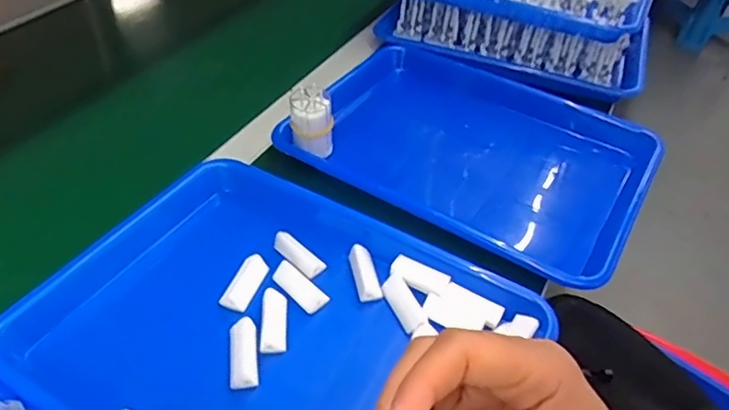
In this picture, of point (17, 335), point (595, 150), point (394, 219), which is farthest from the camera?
point (595, 150)

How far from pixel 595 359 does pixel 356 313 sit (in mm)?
392

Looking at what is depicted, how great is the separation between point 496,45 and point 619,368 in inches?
16.76

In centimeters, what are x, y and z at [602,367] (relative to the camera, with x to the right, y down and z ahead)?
(28.6, 19.6, 66.5)

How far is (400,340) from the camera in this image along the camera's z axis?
406 millimetres

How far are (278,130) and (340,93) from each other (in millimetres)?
211

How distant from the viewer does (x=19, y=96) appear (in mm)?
2094

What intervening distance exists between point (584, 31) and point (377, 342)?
437mm

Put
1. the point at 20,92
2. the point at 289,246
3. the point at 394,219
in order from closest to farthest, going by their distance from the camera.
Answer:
the point at 289,246 < the point at 394,219 < the point at 20,92

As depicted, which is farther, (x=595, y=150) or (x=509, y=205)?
(x=595, y=150)

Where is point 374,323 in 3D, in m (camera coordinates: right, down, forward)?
(0.007, 0.089, 0.415)

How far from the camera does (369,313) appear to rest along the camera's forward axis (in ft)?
1.380

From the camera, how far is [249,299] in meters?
0.413

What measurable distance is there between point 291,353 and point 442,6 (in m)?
0.520

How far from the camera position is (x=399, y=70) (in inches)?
26.99

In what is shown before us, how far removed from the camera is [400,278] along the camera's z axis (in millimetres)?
430

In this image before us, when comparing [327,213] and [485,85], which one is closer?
[327,213]

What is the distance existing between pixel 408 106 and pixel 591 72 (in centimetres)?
22.6

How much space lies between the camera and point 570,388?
21.0cm

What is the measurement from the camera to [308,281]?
1.421 ft

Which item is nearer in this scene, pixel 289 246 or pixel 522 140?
pixel 289 246

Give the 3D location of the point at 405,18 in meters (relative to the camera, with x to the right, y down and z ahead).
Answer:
(0.055, -0.249, 0.738)

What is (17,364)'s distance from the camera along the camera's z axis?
357 mm
